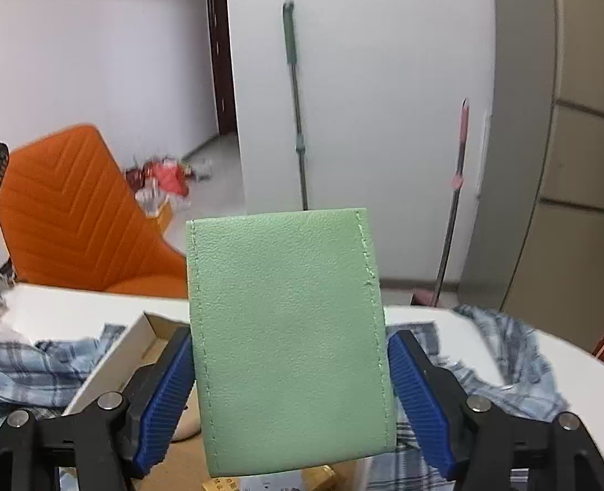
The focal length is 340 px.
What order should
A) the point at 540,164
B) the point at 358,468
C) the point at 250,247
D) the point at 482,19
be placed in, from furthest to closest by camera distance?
the point at 482,19 > the point at 540,164 > the point at 358,468 > the point at 250,247

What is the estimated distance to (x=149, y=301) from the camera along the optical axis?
40.7 cm

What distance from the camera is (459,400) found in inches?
3.06

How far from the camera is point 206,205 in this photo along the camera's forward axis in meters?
2.402

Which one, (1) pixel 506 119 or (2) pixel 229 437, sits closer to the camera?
(2) pixel 229 437

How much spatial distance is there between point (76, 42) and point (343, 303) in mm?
2439

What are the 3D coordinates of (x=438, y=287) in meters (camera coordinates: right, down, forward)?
(0.479, 0.148, 1.121)

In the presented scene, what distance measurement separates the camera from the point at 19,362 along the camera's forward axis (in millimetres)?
246

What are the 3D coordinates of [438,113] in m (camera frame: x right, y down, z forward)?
(0.490, -0.469, 1.087)

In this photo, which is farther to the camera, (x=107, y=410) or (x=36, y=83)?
(x=36, y=83)

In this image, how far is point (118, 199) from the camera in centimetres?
83.0

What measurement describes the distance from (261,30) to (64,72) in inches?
56.98

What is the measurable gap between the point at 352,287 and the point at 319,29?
1166 millimetres

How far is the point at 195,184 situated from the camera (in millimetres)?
2739

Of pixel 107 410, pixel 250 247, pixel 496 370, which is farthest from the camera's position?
pixel 496 370

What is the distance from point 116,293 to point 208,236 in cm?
87.0

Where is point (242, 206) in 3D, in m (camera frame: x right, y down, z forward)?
(-0.415, -0.276, 2.370)

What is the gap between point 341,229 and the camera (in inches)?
4.97

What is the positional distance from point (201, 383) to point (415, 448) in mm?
224

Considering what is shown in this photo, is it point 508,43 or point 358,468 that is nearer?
point 358,468

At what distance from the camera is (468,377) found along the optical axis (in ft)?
0.948

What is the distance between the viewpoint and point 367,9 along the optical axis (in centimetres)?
93.7

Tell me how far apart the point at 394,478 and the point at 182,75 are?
355.5cm
